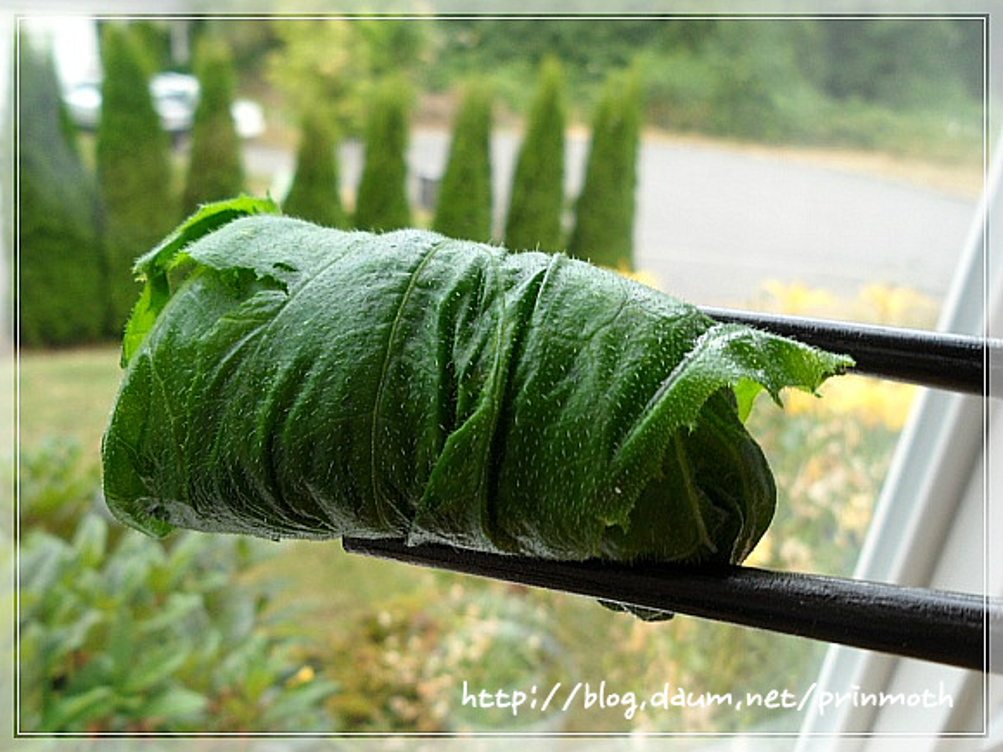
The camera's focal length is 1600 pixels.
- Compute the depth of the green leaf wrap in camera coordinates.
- approximately 6.0 inches
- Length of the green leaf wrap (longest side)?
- approximately 2.7 inches
